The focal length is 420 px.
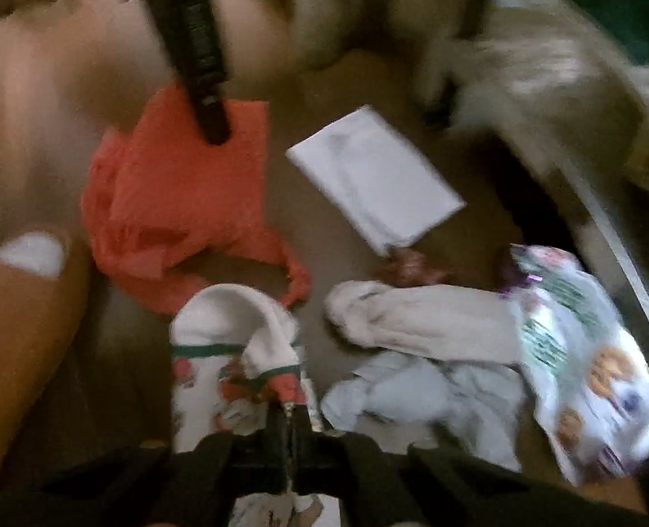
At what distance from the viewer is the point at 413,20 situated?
424mm

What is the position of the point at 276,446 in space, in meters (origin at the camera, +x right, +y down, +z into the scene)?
(-0.011, 0.045, 0.096)

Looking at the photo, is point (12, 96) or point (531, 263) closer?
point (531, 263)

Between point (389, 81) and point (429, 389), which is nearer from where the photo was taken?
point (429, 389)

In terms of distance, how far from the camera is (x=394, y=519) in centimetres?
5.6

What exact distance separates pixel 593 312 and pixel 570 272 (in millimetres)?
32

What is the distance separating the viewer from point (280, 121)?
1.198ft

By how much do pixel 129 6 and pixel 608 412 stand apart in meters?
0.675

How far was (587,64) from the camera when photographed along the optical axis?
0.265 m

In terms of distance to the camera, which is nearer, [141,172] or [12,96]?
[141,172]

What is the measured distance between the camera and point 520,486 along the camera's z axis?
6.5 centimetres

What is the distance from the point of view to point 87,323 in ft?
0.955

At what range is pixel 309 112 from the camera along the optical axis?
1.211ft

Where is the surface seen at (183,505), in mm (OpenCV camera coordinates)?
(-23, 39, 58)

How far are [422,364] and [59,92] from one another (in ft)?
1.549

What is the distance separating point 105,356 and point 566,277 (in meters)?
0.340

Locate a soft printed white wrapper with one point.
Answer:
[234, 360]

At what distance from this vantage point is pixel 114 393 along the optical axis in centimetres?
27.3
